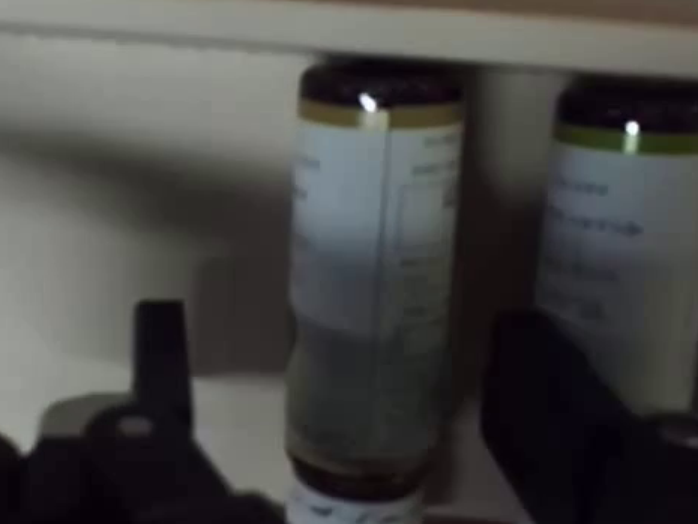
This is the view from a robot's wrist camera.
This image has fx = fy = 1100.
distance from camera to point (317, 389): 173 millimeters
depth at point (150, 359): 143 millimeters
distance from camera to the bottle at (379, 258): 165 millimeters
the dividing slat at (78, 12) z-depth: 157 millimeters
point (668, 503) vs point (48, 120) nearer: Point (668, 503)
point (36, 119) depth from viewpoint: 170 millimeters
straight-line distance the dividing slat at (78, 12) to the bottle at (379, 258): 57 millimeters
